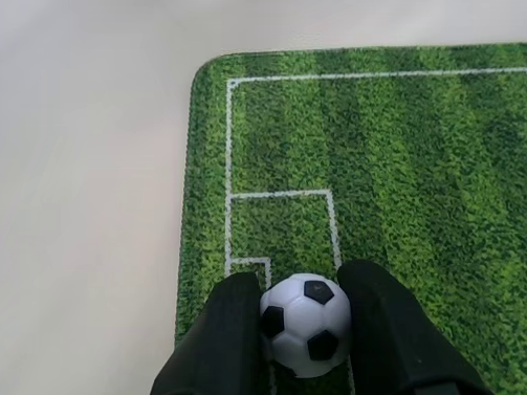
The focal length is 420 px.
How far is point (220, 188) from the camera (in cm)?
12.4
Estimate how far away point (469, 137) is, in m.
0.134
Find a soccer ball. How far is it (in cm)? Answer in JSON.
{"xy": [306, 323], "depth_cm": 8.0}
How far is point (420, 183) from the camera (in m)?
0.126
